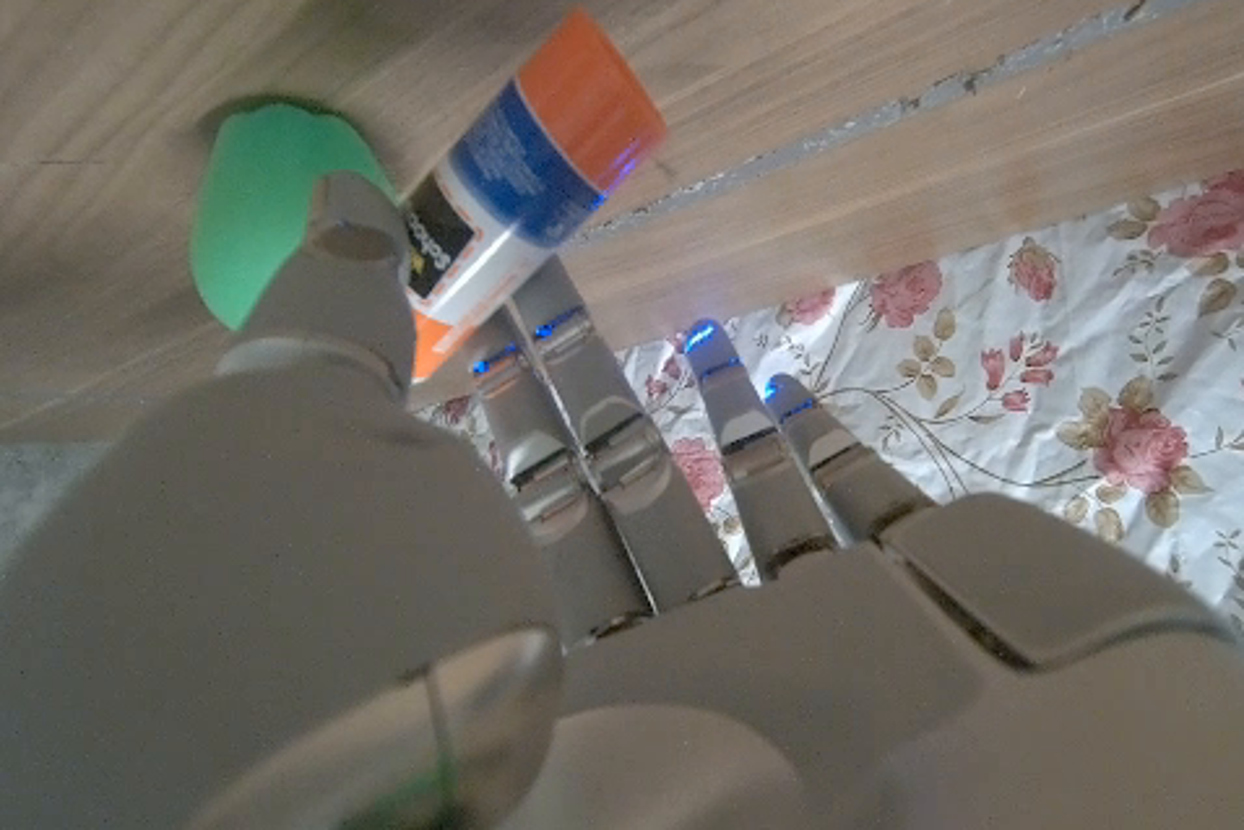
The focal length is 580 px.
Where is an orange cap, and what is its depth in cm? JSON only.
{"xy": [584, 92], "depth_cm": 10.5}
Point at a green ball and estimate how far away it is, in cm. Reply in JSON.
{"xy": [287, 144], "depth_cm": 19.0}
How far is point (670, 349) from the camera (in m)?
0.622
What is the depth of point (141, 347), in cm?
39.1
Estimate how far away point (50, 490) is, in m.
0.618
